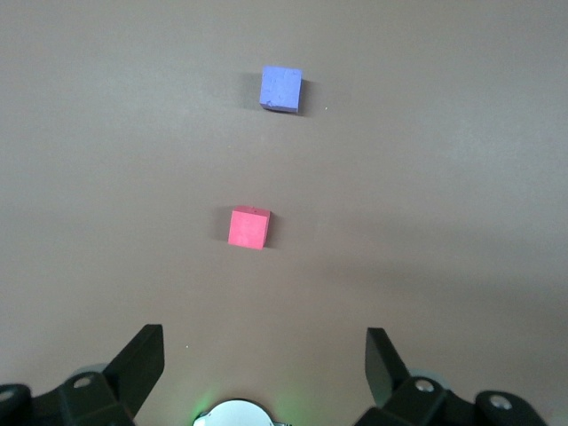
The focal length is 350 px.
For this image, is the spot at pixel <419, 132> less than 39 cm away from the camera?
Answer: No.
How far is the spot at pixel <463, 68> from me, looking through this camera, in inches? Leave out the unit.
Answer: 22.9
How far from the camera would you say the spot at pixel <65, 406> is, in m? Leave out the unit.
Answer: 0.095
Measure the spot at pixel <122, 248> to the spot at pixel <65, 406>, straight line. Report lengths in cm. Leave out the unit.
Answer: 62.1
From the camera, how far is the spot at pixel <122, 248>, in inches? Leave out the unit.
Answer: 26.0
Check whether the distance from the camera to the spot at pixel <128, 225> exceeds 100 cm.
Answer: No.
